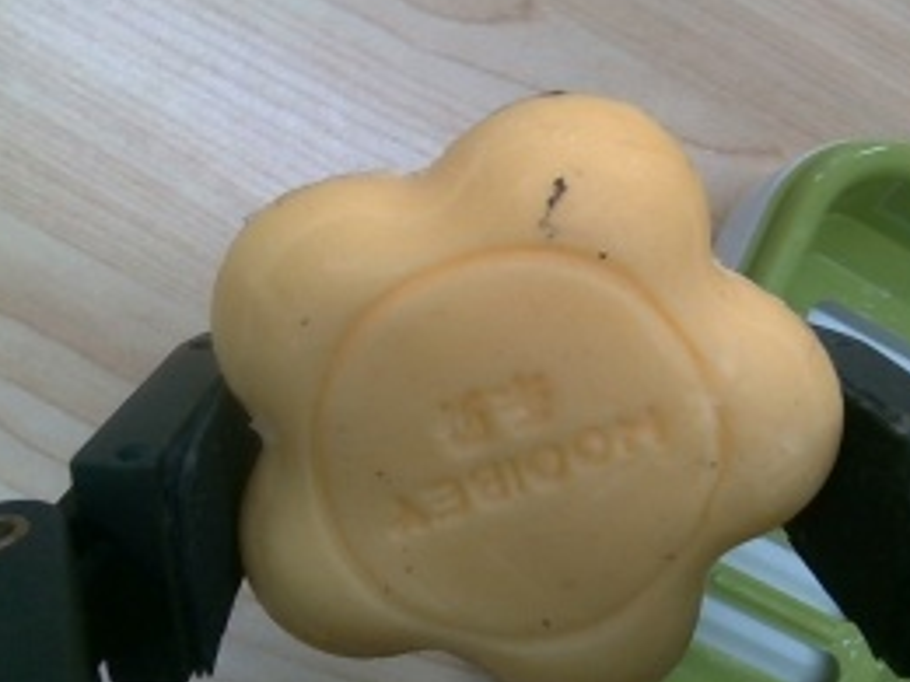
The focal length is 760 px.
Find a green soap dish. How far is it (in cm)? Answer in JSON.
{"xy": [876, 236], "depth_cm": 16.3}
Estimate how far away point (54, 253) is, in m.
0.158
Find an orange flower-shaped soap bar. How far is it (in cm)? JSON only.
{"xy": [540, 400], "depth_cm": 6.4}
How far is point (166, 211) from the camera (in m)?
0.161
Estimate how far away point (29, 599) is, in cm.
5.7
